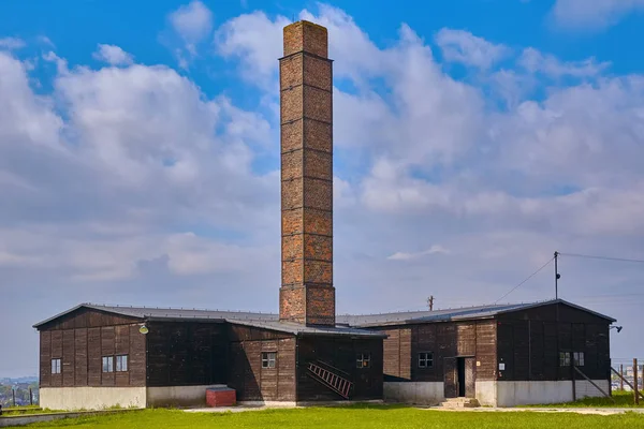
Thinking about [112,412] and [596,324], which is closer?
[112,412]

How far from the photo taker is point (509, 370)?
47.3 m

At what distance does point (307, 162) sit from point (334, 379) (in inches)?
499

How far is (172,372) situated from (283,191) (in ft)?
40.4

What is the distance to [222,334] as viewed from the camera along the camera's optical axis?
49.8 meters

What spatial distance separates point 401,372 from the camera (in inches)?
2078

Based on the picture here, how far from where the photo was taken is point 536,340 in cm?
4897

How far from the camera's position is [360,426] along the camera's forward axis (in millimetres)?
33062

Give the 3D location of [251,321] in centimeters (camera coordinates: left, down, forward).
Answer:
(402, 610, 4991)

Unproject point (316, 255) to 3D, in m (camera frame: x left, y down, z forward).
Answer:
(0.34, 2.38, 50.31)

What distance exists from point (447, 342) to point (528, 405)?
5949mm

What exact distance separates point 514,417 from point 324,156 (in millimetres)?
21095

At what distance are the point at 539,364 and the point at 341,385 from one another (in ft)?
37.3

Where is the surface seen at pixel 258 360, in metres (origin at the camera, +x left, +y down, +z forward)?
(3.44, 7.90, 47.09)

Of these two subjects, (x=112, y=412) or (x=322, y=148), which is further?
(x=322, y=148)

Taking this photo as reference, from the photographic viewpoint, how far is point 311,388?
45125 mm

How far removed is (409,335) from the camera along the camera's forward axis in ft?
173

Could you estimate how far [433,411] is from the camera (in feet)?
137

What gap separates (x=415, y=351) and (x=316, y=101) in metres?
16.0

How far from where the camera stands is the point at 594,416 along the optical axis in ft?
117
